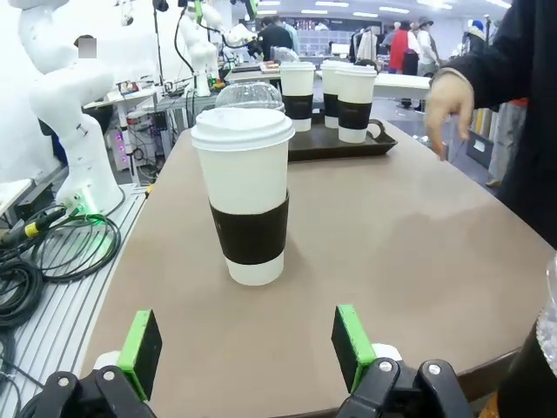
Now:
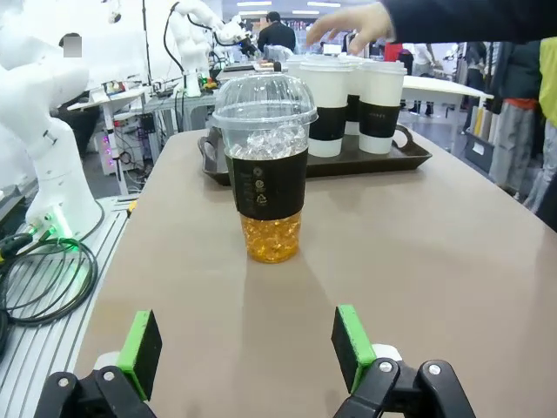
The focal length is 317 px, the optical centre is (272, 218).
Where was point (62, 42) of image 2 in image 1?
[76, 43]
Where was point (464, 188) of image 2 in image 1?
[425, 170]
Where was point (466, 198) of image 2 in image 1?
[425, 177]
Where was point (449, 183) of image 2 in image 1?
[414, 166]
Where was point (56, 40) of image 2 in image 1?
[70, 41]
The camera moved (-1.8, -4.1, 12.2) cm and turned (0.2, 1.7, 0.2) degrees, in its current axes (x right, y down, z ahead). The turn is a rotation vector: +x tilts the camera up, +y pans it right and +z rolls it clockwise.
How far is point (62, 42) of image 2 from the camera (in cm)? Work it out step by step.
In image 1: (76, 43)
Lens distortion: too large to triangulate
Depth ≈ 208.6 cm
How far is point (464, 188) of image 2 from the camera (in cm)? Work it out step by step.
In image 1: (425, 170)
Lens distortion: too large to triangulate
Depth ≈ 38.6 cm
